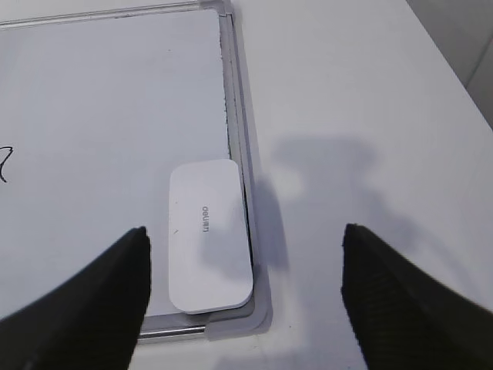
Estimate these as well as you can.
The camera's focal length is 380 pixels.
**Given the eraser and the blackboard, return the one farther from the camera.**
From the camera's viewpoint, the farther of the eraser and the blackboard is the blackboard.

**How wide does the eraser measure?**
The width across the eraser works out to 0.061 m.

